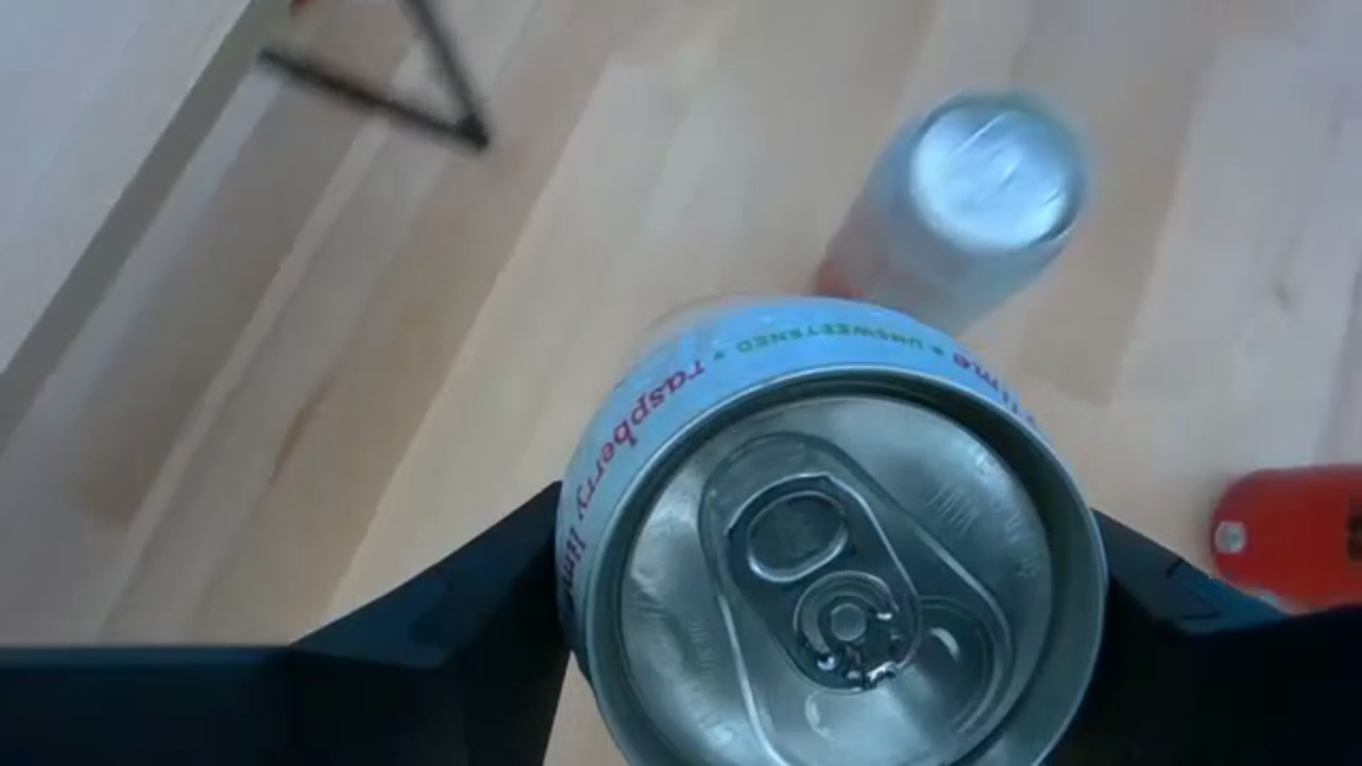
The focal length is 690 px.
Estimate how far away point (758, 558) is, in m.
0.079
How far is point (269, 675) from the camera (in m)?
0.039
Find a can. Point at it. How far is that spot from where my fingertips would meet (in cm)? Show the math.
Where the fingertips would meet: at (751, 511), depth ≈ 11.0 cm
Can: at (835, 564), depth ≈ 7.9 cm
Forward = object depth − fingertip depth = 7.9 − 11.0 = -3.1 cm
Right of the fingertips ≈ 0.7 cm
Down from the fingertips ≈ 0.1 cm
Distance = √(forward² + right² + down²) = √((-3.1)² + 0.7² + 0.1²) = 3.2 cm
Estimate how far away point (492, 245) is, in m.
0.321
